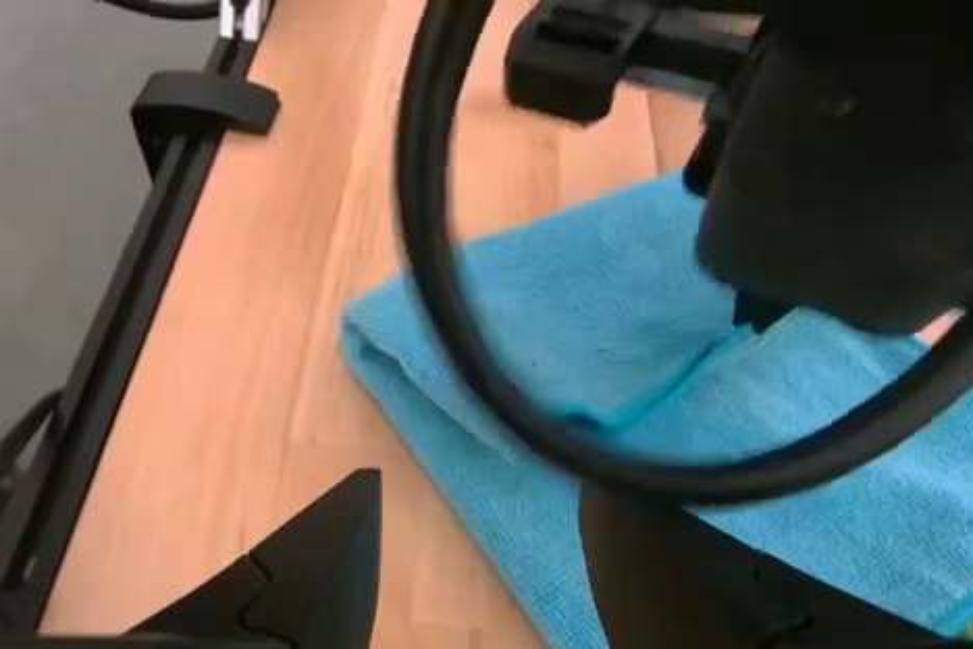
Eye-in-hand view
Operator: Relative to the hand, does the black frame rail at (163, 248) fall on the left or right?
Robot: left
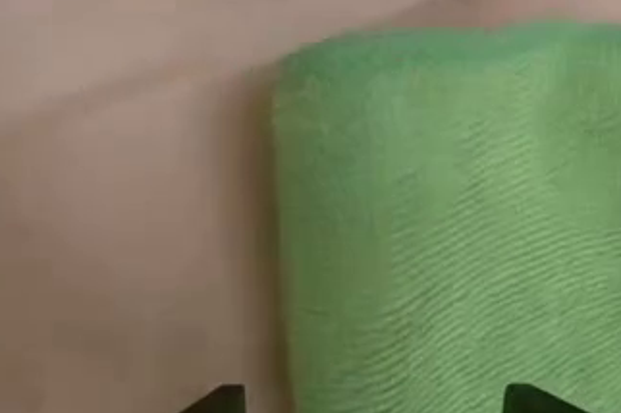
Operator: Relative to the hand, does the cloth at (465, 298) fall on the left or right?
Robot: right
